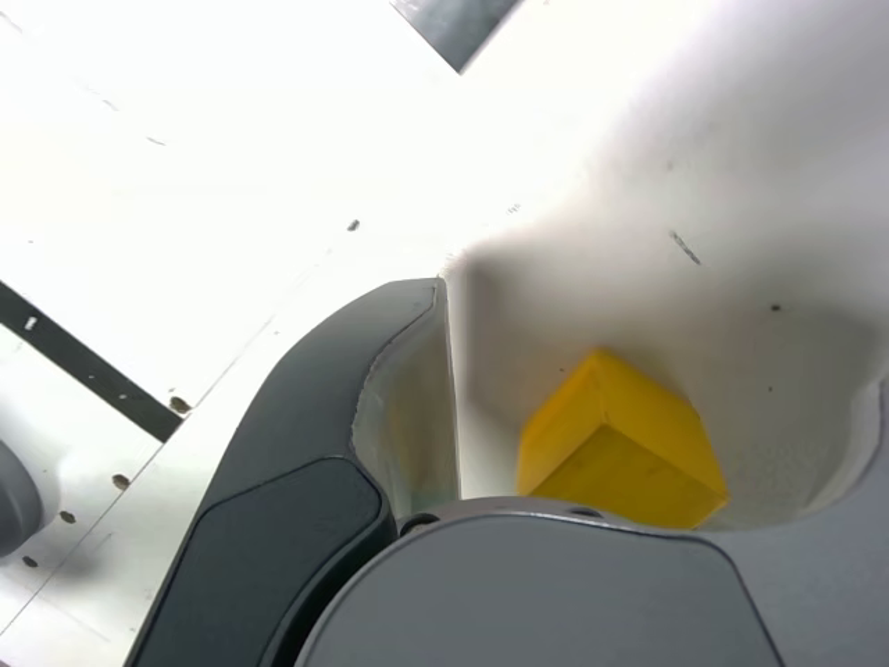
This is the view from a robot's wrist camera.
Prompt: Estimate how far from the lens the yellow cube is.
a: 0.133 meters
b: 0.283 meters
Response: a: 0.133 meters

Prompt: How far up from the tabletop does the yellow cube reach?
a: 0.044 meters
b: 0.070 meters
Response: a: 0.044 meters

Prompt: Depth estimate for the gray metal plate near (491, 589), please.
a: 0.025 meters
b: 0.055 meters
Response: b: 0.055 meters

